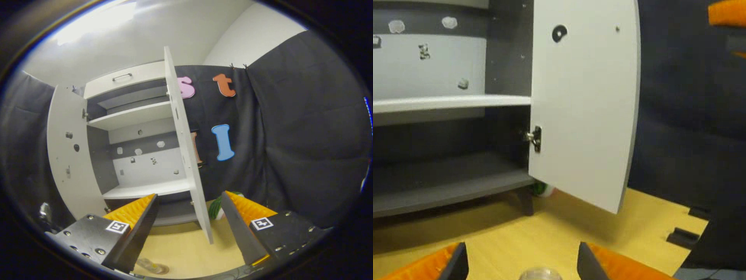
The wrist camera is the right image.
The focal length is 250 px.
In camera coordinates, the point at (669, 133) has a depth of 108.9cm.
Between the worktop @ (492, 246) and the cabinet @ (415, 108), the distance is 34.0cm.
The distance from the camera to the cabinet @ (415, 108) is 33.9cm.
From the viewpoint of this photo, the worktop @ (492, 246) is 44.0cm away.
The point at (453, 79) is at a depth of 63.3cm.
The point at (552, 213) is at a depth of 60.3cm.
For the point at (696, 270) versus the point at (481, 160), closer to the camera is the point at (481, 160).
